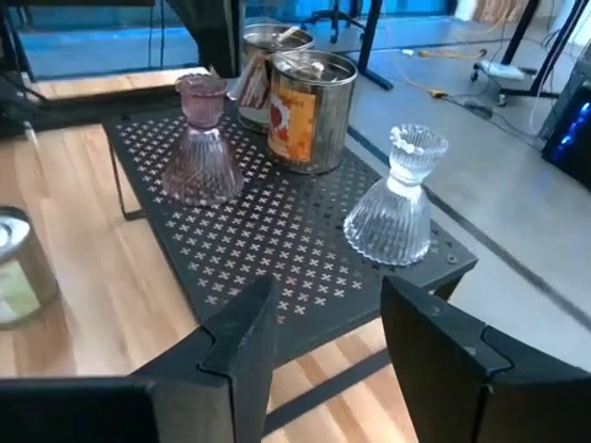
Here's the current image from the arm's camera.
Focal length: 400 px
how big is the orange label near <292, 103> lengthwise
[cm]

Somewhere around 6.2cm.

